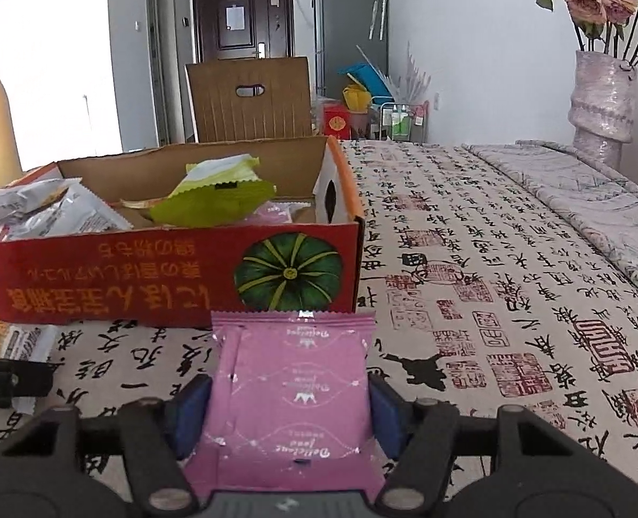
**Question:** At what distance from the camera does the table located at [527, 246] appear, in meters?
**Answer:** 0.346

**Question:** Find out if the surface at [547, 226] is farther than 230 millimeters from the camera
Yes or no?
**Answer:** yes

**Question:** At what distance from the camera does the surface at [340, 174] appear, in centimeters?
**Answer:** 29.3

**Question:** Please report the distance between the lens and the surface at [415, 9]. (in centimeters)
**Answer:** 196.5

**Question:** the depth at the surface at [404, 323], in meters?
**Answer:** 0.244

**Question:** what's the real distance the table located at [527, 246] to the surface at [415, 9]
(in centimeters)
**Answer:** 221.9

